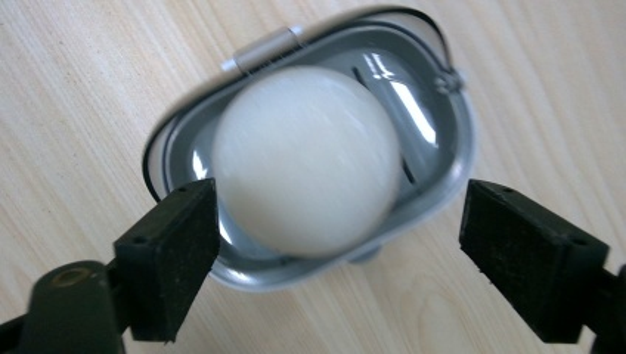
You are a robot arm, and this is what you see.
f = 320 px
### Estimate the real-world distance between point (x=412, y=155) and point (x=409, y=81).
3.8 centimetres

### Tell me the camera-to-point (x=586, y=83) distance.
17.3 centimetres

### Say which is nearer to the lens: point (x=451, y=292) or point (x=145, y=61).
point (x=145, y=61)

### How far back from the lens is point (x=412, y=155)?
17.2 centimetres

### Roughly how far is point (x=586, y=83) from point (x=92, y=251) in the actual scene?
28.3 centimetres

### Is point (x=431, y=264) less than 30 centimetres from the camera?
yes

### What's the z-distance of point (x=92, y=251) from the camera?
17.2 centimetres

